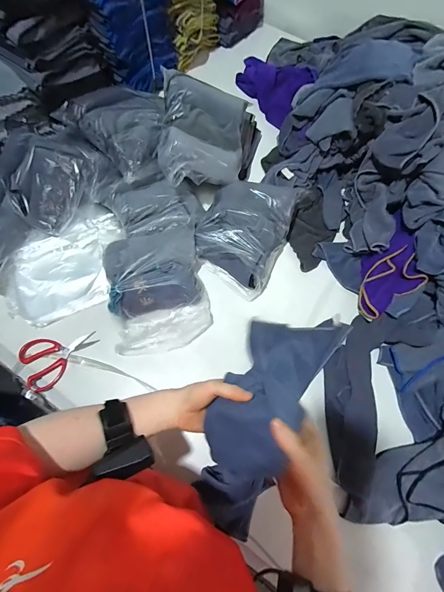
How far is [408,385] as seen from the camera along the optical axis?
55.1 cm

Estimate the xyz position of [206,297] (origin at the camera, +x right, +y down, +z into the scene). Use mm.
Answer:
(-31, 3, 619)

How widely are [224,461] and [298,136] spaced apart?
683 mm

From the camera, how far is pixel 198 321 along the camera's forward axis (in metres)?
0.580

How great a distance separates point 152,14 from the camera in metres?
0.689

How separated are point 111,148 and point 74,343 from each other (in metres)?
0.392

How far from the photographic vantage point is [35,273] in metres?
0.627

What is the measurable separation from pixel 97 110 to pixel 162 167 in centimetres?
17.4

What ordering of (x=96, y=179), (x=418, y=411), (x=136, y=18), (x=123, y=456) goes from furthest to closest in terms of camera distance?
1. (x=136, y=18)
2. (x=96, y=179)
3. (x=418, y=411)
4. (x=123, y=456)

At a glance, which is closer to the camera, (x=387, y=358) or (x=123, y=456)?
(x=123, y=456)

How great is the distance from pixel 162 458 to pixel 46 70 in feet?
2.597

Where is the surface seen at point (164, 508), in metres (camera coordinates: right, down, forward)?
(-0.057, 0.210, 0.302)

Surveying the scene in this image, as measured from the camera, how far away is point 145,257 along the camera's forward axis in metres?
0.565

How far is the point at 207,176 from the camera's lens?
61.6cm

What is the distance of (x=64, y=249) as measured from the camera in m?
0.639

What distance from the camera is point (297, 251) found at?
66.3 cm

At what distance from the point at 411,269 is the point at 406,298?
0.195 ft

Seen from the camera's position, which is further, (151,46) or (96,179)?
(151,46)

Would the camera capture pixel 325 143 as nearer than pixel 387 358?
No

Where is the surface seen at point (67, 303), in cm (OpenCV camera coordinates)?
(-31.3, 1.5, 61.1)

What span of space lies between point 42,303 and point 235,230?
1.343 ft

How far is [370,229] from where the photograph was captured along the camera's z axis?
0.602 m

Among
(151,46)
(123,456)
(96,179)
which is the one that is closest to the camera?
(123,456)
